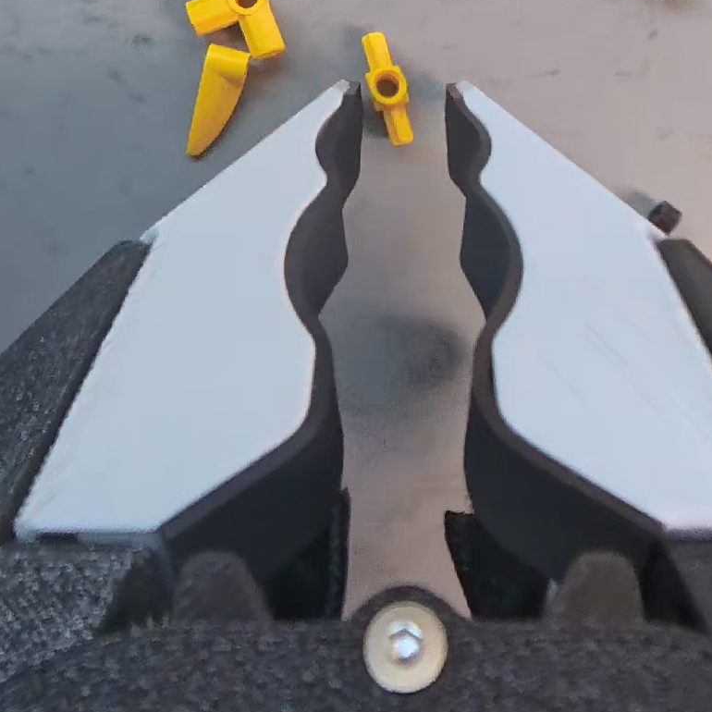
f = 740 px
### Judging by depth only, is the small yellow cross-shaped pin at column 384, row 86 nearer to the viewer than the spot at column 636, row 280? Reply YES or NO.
NO.

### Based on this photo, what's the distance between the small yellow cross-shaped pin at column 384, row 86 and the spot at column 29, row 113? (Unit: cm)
About 7.2 cm.

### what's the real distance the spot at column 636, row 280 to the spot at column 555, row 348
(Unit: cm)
About 1.6 cm.

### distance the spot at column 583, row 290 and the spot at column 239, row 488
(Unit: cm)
About 4.3 cm.

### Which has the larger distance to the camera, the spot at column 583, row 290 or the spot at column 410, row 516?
The spot at column 410, row 516.

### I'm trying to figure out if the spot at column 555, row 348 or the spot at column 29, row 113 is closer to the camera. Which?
The spot at column 555, row 348.

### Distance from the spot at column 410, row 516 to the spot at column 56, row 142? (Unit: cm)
About 10.4 cm.

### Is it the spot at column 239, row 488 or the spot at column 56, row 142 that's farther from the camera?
The spot at column 56, row 142.

